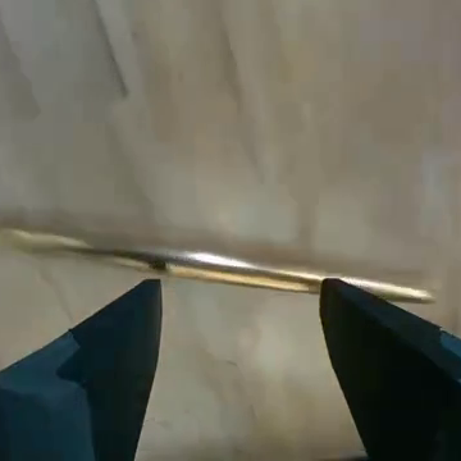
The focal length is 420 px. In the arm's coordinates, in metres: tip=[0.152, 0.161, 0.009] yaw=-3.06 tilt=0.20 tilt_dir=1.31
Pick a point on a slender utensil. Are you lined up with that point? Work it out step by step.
Slender utensil: pixel (190, 261)
Spot straight below the gripper: (255, 276)
Error right in the picture ~ -0.019 m
Error up in the picture ~ 0.005 m
Picture right, in the arm's axes = (cos(yaw), sin(yaw)) = (cos(-3.06), sin(-3.06)) = (-0.997, -0.082)
Picture up, in the arm's axes = (-sin(yaw), cos(yaw)) = (0.082, -0.997)
Move = error right * picture right + error up * picture up = -0.019 * (-0.997, -0.082) + 0.005 * (0.082, -0.997) = (0.019, -0.003) m
Target = tip + move = (0.152, 0.161) + (0.019, -0.003) = (0.171, 0.158) m
Distance to move = sqrt(0.019**2 + (-0.003)**2) = 0.019 m
Lined up (within 0.02 m)? 0.019 < 0.02, so yes
